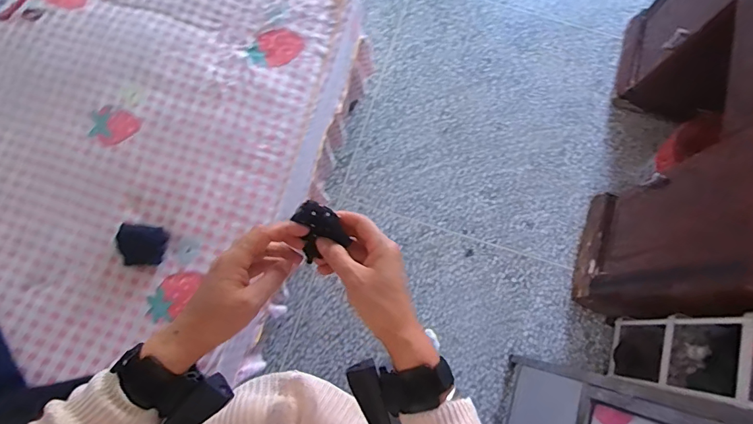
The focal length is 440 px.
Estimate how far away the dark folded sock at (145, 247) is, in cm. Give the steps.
Endpoints: (114, 239), (169, 239)
Real span ≈ 11.9 cm
Span in pixels = 169 - 114 = 55 px
Distance = focal length * real span / span in pixels = 440 * 11.9 / 55 = 95.2 cm
